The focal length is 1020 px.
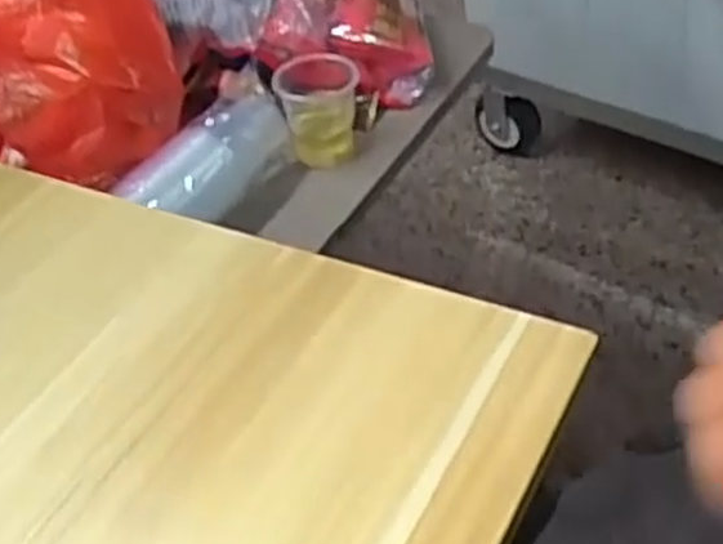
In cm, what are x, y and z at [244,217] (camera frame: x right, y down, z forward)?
(-9.3, -4.4, 81.3)

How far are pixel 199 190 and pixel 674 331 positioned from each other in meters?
0.804

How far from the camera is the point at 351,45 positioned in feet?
2.843

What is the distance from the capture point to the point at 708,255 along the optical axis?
142.7 centimetres

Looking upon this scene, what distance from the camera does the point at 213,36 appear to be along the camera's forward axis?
85.5 centimetres

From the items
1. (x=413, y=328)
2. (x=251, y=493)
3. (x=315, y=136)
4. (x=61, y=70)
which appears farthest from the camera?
(x=315, y=136)

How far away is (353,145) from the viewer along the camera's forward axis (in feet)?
2.767

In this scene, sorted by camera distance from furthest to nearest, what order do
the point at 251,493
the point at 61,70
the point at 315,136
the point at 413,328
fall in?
the point at 315,136 > the point at 61,70 > the point at 413,328 > the point at 251,493

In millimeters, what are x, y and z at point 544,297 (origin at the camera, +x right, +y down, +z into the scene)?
(256, 35, 1423)

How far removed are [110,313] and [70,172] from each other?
0.313m

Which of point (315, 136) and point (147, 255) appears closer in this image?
point (147, 255)

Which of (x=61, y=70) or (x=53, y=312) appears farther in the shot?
(x=61, y=70)

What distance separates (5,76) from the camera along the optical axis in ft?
2.387

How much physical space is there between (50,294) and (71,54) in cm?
33.5

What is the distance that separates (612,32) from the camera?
4.024ft

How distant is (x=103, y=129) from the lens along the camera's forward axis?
741 mm

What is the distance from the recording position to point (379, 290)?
466 mm

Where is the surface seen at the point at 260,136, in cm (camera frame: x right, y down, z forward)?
(-7.7, -10.4, 78.2)

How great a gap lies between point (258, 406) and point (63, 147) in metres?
0.380

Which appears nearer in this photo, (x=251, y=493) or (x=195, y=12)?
(x=251, y=493)

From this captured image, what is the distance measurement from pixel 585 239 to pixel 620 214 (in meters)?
0.068

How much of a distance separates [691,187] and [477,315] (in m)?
1.107

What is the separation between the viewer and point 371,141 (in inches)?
33.62
